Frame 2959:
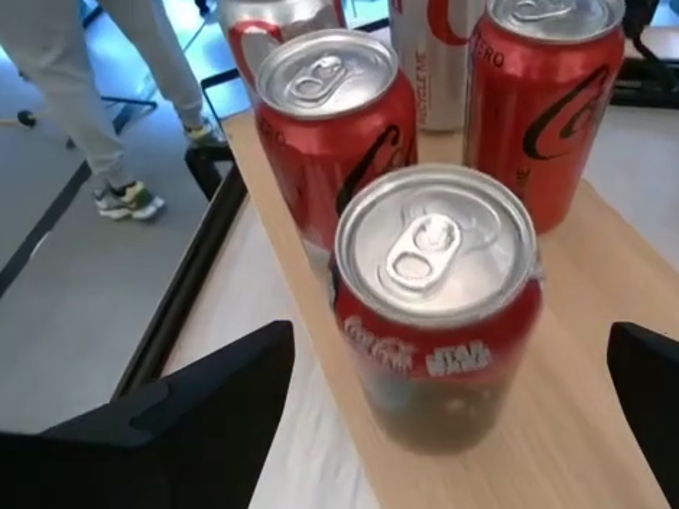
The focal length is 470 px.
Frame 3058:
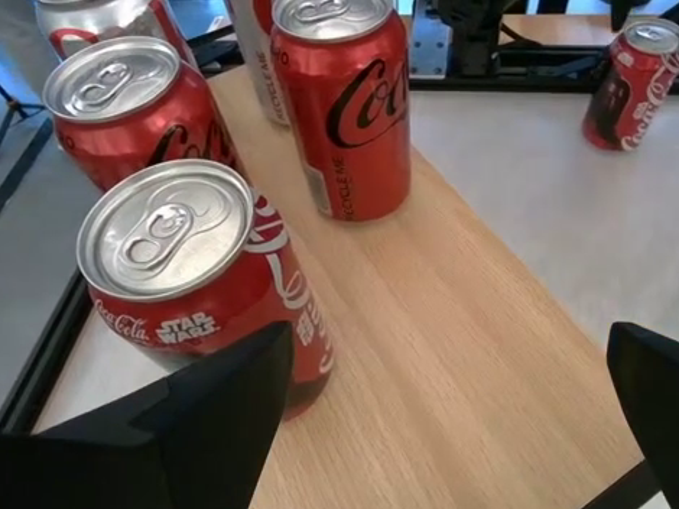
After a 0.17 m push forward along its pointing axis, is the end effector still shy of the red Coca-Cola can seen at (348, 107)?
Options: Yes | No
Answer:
No
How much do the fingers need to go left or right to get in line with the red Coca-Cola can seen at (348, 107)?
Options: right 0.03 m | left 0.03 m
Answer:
left 0.03 m
